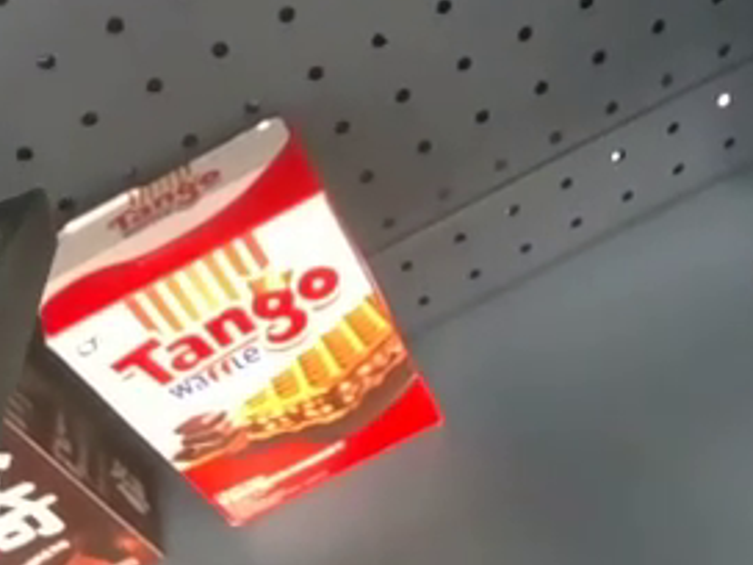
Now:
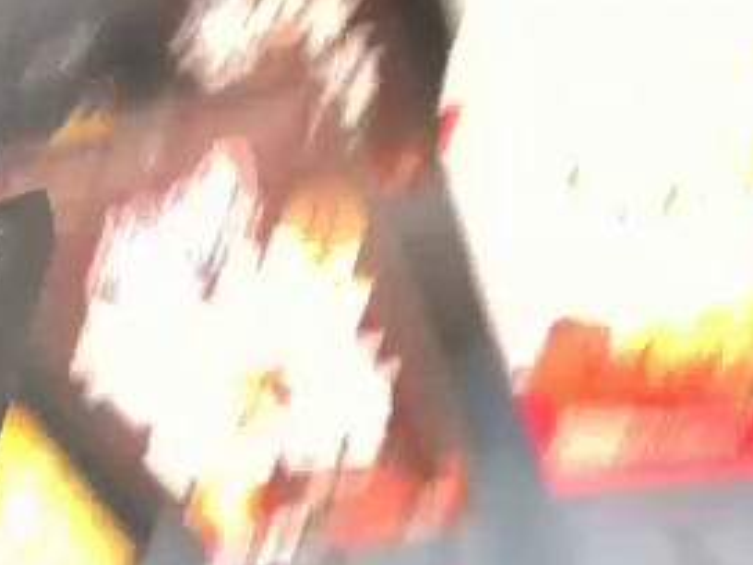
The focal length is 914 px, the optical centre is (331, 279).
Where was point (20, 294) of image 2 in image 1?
on the gripper
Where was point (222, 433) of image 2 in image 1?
out of view
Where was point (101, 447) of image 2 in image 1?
out of view
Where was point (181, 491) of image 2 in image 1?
out of view
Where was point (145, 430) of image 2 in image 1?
out of view
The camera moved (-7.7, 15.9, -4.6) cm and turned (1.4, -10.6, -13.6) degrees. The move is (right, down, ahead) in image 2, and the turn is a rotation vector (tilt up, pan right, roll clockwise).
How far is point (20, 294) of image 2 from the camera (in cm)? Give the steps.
Match in image 1: it moves with the camera, so can't triangulate
Estimated depth ≈ 10.6 cm
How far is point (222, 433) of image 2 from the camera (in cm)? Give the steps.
Match in image 1: out of view, so can't triangulate
Estimated depth ≈ 25.6 cm
